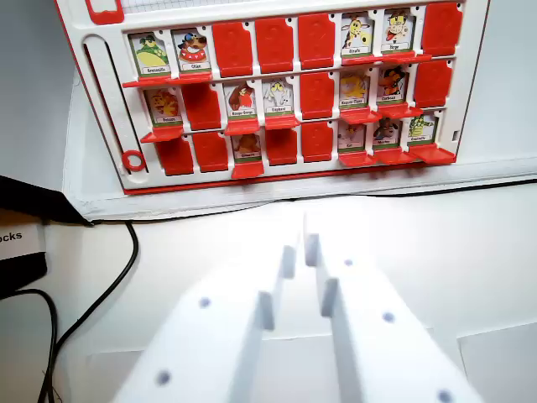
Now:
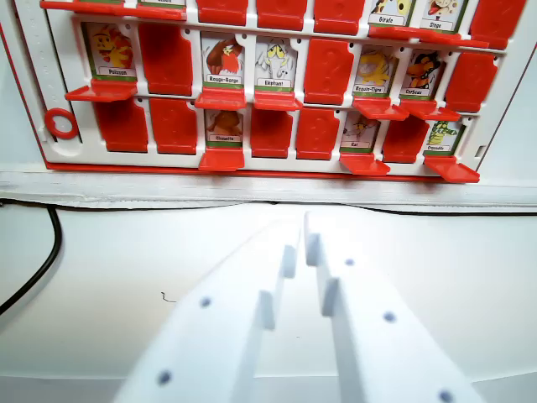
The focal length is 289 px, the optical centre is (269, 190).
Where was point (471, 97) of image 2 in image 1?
[436, 95]
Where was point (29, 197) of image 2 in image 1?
[113, 217]
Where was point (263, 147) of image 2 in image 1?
[277, 157]
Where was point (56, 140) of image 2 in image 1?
[130, 173]
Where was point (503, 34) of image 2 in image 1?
[450, 43]
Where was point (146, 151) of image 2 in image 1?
[192, 172]
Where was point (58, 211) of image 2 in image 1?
[133, 224]
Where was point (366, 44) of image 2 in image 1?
[342, 71]
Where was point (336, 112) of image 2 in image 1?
[329, 123]
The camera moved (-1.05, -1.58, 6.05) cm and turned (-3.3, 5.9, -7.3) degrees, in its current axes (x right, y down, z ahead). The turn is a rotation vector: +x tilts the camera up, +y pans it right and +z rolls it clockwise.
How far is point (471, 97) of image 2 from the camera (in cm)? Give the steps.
In image 1: (436, 95)
Lens distortion: small
With the camera's turn undone = (436, 95) rotated by (3.3, -5.9, 7.3) degrees = (412, 101)
Shift in x = 412 - 471 = -59 px
Pixels from centre = 412 - 269 = 143 px
Depth = (focal length * move right - pixels from centre * move ahead) / shift = (289 * (-1.05) - 143 * 6.05) / (-59) = (-303.45 - 865.15) / (-59) = -1168.6 / (-59) = 19.8 cm
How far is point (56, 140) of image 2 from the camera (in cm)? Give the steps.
In image 1: (130, 173)
Lens distortion: small
With the camera's turn undone = (130, 173) rotated by (3.3, -5.9, 7.3) degrees = (95, 134)
Shift in x = 95 - 56 = 39 px
Pixels from centre = 95 - 269 = -174 px
Depth = (focal length * move right - pixels from centre * move ahead) / shift = (289 * (-1.05) - (-174) * 6.05) / 39 = (-303.45 - (-1052.7)) / 39 = 749.25 / 39 = 19.2 cm
